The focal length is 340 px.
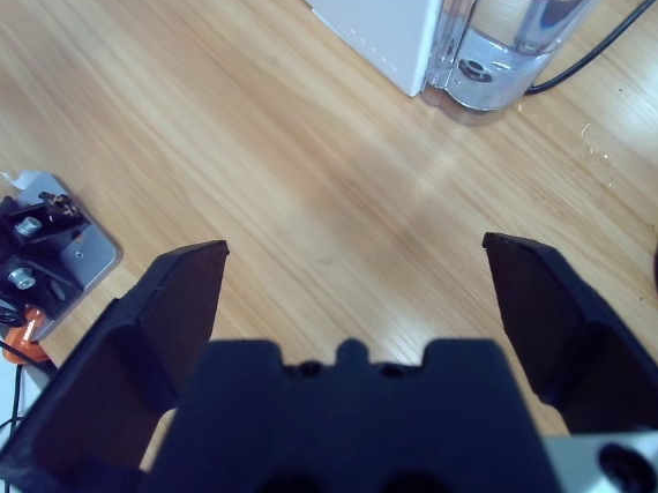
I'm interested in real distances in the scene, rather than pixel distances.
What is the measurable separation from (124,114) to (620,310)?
0.456 meters

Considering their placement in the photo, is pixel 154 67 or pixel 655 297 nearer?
pixel 655 297

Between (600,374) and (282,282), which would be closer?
(600,374)

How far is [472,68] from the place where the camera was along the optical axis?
232 mm

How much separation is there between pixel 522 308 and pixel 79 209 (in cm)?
34.9

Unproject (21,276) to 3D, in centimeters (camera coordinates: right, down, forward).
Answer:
(-23.7, 2.3, 27.4)

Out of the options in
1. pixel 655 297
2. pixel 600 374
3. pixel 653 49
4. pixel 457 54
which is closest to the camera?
pixel 600 374

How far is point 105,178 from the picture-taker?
321 mm

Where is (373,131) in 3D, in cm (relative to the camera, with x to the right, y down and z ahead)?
(3.9, -10.0, 29.8)

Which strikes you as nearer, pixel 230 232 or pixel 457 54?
pixel 457 54

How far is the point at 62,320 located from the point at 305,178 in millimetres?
243

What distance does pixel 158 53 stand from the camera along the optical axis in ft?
1.092

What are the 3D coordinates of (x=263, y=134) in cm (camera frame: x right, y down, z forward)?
(-5.7, -9.8, 31.0)

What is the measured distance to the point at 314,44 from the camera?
31.6 cm

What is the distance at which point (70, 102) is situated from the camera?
0.337 metres

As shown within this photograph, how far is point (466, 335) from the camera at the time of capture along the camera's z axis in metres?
0.266

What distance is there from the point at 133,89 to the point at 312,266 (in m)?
0.234

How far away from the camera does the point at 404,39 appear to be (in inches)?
9.55

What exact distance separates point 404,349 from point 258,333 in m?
0.121

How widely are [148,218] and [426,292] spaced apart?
248mm

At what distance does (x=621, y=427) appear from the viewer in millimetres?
62

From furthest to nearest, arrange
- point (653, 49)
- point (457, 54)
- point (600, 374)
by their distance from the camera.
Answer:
point (653, 49) > point (457, 54) > point (600, 374)

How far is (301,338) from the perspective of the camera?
28.1cm
